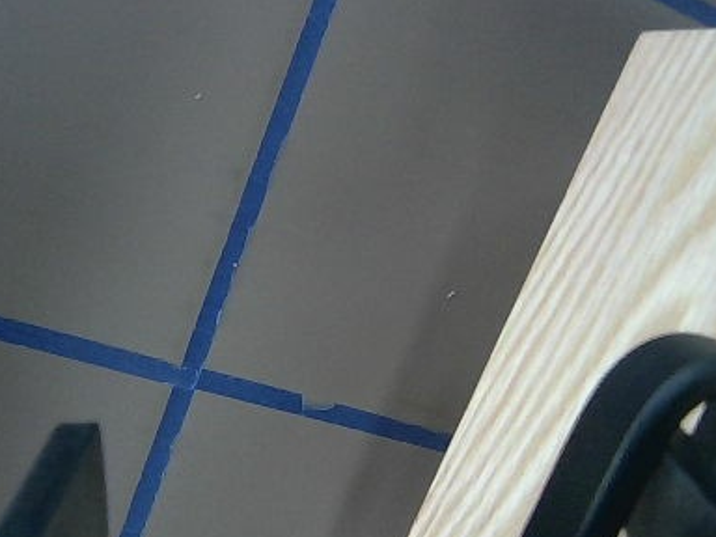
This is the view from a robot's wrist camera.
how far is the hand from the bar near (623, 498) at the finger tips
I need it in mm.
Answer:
46 mm.
